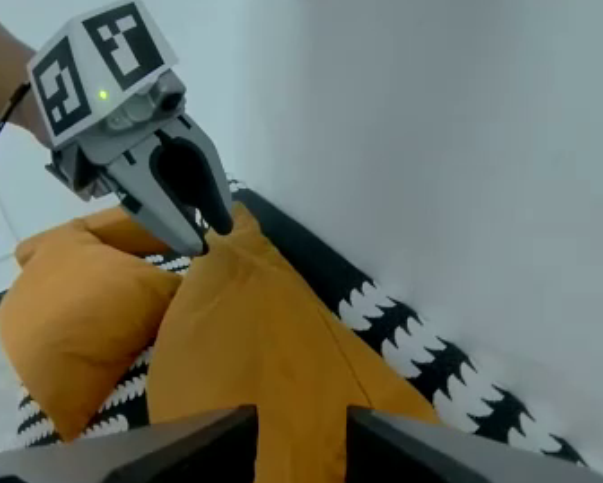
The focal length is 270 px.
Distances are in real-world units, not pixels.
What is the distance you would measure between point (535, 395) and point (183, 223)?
34.1 centimetres

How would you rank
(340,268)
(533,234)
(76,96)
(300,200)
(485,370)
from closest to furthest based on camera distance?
1. (76,96)
2. (533,234)
3. (485,370)
4. (340,268)
5. (300,200)

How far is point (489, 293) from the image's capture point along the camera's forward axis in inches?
8.14

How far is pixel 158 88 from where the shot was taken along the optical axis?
18.1 centimetres

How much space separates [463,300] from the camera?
0.229 m

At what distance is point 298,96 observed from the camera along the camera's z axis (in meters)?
0.353

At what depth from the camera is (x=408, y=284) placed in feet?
0.928

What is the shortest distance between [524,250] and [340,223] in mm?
221

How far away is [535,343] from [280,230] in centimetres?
36.6

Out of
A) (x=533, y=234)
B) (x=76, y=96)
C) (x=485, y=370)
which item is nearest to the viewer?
(x=76, y=96)

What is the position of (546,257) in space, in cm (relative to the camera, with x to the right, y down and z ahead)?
(18.2, 0.8, 16.1)

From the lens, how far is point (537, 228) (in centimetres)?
16.4

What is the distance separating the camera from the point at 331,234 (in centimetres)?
37.9

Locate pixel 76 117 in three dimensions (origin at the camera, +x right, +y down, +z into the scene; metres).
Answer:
(-0.145, -0.084, 0.140)

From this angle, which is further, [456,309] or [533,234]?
[456,309]

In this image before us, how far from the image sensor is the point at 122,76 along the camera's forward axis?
0.491ft

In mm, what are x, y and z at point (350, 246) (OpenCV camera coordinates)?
(65, 7, 351)

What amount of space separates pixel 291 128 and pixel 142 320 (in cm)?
47.0

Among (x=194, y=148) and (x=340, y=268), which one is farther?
(x=340, y=268)

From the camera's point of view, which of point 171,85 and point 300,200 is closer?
point 171,85

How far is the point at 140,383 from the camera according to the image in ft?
1.488

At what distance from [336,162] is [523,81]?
0.220 metres

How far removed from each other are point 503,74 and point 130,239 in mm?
1006
